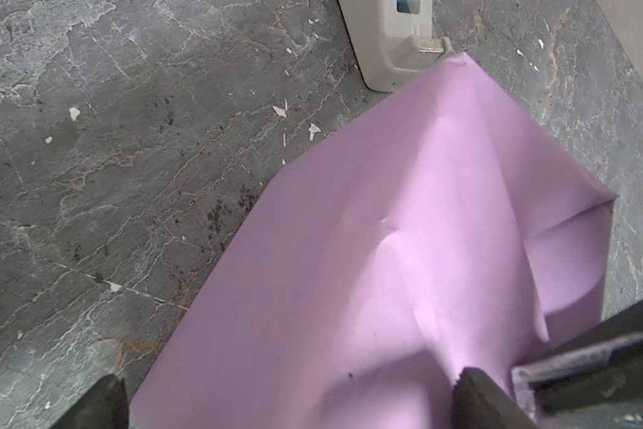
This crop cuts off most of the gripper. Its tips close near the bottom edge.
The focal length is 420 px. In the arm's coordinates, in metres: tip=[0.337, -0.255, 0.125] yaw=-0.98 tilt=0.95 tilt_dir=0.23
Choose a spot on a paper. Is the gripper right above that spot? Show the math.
Paper: at (407, 227)
Spot straight below the gripper: (286, 404)
Offset right in the picture ≈ 0.023 m
Offset up in the picture ≈ 0.035 m
Picture right, in the arm's axes = (cos(yaw), sin(yaw)) = (cos(-0.98), sin(-0.98)) = (0.557, -0.830)
Picture up, in the arm's axes = (-sin(yaw), cos(yaw)) = (0.830, 0.557)
Move = offset right × picture right + offset up × picture up = 0.023 × (0.557, -0.830) + 0.035 × (0.830, 0.557) = (0.042, 0.000) m
Target = tip + move = (0.337, -0.255) + (0.042, 0.000) = (0.379, -0.255) m
Length of the move = √(0.042² + 0.000²) = 0.042 m
Lined up (within 0.02 m)? 0.042 ≥ 0.02, so no
